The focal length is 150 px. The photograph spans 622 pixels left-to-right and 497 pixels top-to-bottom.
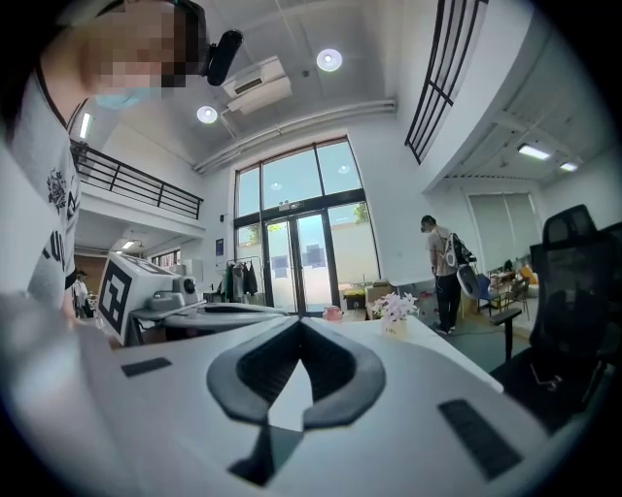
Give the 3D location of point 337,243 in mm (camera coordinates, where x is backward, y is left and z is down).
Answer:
(-3100, -726, -106)

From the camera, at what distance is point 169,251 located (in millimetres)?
4456

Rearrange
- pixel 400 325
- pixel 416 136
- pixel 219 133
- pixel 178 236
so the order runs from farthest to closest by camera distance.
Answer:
pixel 178 236 > pixel 219 133 > pixel 416 136 > pixel 400 325

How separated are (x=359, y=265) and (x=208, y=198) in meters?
4.64

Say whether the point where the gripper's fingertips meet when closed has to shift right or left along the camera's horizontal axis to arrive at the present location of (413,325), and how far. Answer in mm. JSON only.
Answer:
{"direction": "right", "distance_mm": 554}

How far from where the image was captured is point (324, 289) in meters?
3.08

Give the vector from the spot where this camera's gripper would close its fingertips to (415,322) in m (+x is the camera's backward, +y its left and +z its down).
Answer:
(-0.499, -0.585, 0.334)

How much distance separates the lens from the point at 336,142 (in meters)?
3.31

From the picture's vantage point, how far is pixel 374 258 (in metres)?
2.82

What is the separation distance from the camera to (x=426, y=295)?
1794 millimetres

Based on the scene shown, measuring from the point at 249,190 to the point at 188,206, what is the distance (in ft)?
6.25

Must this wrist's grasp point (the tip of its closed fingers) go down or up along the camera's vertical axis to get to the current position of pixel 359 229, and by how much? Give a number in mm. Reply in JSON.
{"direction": "up", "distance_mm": 448}

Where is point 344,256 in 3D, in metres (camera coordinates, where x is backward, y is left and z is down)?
(-3.021, -0.855, 0.182)

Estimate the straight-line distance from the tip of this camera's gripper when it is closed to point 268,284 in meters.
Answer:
3.49

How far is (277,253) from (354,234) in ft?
5.93

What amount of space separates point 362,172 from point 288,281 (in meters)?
2.90

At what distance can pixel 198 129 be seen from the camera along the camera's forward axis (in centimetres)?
291.8

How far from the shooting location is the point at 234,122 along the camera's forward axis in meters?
3.13

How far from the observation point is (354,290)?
2.76 metres

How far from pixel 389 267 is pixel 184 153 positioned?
236.42 inches

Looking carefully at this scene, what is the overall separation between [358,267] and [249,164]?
413.7 cm

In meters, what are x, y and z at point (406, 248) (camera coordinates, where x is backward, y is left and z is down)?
(-2.381, -1.891, -0.002)

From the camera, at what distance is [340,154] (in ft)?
10.70

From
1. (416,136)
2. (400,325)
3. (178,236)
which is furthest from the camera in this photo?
(178,236)

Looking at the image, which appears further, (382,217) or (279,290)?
(279,290)

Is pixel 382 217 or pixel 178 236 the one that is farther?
pixel 178 236

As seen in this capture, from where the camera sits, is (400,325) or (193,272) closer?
(400,325)
